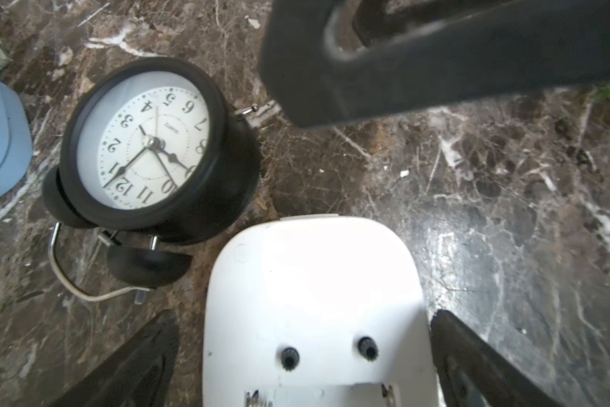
1. Taking error as where the robot ended minus where it should be, in image x increasing rightward: if it should be at the white alarm clock located at (311,285) but ended at the black alarm clock located at (149,147), is the error positive or negative?
negative
2. Picture this frame reflected across its vertical center line. On which side of the black alarm clock located at (149,147), right or left, does the white alarm clock located at (311,285) land?
left
3. Cropping in from just one edge, from which edge, bottom or top, would the black alarm clock located at (149,147) survive longer than the white alarm clock located at (311,285)?
bottom
